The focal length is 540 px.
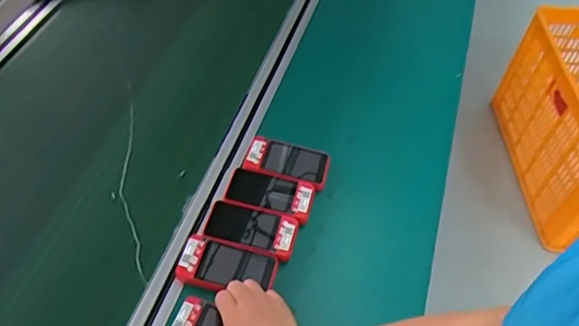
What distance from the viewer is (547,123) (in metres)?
1.652

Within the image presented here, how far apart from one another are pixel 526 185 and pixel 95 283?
1.422 meters

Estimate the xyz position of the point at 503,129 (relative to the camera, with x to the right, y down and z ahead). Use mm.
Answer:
(753, -117, 1910)

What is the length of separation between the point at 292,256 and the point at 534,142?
50.92 inches

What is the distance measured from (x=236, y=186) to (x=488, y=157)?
1.365m

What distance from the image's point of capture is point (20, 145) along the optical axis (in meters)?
0.811

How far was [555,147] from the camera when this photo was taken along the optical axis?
1.600 metres

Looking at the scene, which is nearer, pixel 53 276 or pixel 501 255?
pixel 53 276

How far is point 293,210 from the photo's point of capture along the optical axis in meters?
0.743

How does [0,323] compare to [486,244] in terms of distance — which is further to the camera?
[486,244]

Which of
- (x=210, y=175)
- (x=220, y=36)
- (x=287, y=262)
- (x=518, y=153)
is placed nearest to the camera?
(x=287, y=262)

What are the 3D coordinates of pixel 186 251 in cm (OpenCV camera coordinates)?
(-13.1, 11.3, 69.0)

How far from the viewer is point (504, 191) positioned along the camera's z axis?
6.012 feet

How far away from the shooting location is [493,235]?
1.918 m

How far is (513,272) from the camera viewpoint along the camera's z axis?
1.960 meters

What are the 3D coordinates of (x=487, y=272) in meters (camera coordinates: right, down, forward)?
(0.727, 0.400, 1.992)

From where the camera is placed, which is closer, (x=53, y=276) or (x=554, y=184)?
(x=53, y=276)

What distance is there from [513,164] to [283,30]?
1.170 meters

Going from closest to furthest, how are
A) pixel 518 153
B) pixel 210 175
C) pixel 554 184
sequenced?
1. pixel 210 175
2. pixel 554 184
3. pixel 518 153

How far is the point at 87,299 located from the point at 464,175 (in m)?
1.421

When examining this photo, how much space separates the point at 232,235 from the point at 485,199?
4.496ft

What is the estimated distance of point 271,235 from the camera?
0.718 metres

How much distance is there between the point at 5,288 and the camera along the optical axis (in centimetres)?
73.9
